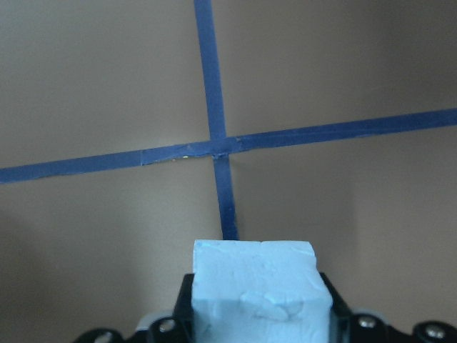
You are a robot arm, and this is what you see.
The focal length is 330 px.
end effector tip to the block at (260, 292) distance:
37 mm
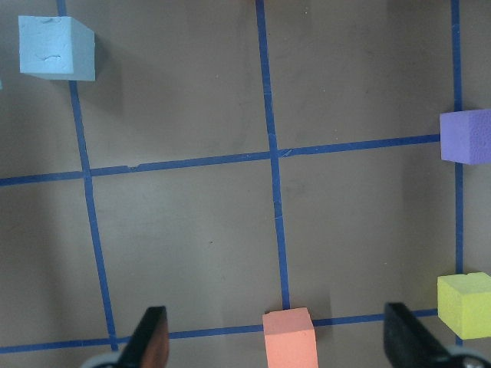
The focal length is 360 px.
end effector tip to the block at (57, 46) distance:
369 mm
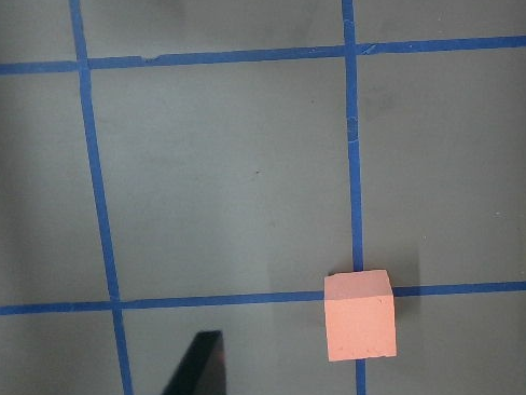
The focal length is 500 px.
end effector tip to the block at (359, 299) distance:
280 mm
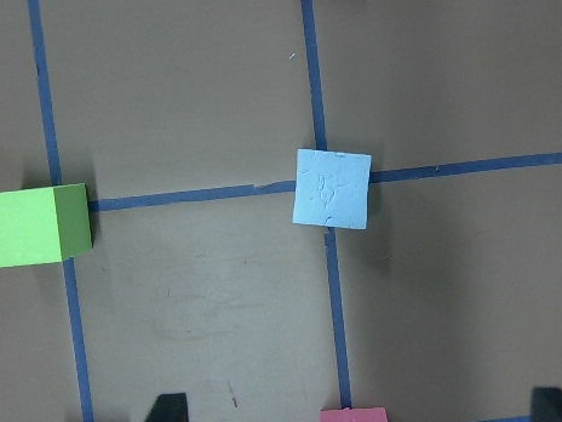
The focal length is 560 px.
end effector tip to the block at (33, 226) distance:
374 mm
